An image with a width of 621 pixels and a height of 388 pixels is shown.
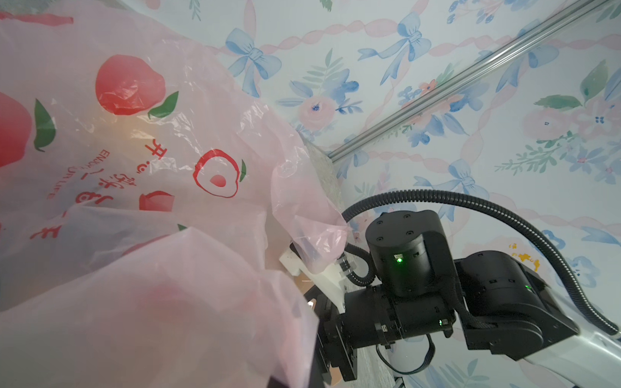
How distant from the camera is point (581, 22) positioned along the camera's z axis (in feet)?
2.342

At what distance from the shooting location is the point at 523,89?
2.472 feet

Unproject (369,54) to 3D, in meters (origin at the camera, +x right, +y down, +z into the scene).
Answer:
(0.152, -0.339, 0.686)

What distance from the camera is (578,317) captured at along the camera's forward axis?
0.246 m

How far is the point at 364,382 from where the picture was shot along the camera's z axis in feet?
1.890

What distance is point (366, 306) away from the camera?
27.5cm

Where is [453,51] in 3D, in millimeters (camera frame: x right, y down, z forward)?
(402, -374, 751)

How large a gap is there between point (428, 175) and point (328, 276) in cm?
68.3

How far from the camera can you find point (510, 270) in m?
0.255

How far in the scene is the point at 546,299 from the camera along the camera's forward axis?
24.1 centimetres

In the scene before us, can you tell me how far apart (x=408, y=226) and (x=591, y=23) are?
89.1cm

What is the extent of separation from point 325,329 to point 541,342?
0.186 meters

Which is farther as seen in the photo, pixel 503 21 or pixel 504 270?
pixel 503 21

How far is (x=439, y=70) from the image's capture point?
0.797m

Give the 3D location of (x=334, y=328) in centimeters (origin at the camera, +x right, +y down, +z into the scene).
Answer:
(2.3, 12.6, 25.0)

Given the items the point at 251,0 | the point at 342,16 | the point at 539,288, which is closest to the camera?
the point at 539,288

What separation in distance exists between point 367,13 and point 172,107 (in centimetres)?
54.2

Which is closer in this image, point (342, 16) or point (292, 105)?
point (342, 16)

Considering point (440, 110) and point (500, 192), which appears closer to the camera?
point (500, 192)

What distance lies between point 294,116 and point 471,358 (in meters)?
0.799

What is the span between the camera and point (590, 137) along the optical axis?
0.653 meters

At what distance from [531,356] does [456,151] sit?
2.193ft

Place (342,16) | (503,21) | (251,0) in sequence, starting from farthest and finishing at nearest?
(503,21) > (342,16) > (251,0)
